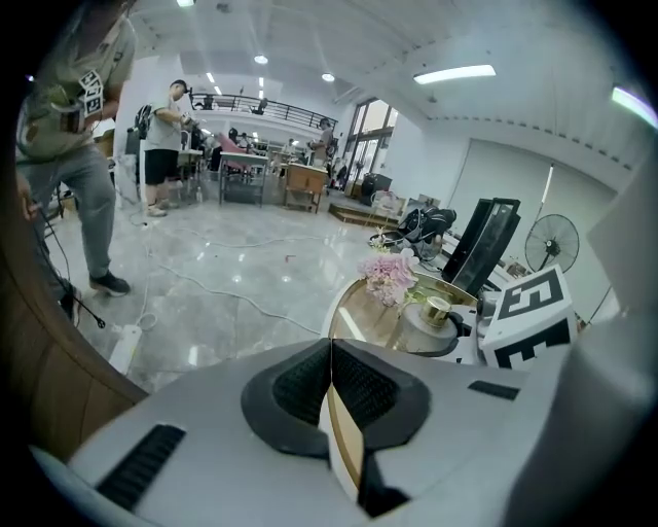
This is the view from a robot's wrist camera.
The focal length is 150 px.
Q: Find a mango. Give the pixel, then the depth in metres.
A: not in this picture
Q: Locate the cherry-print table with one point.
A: not in the image
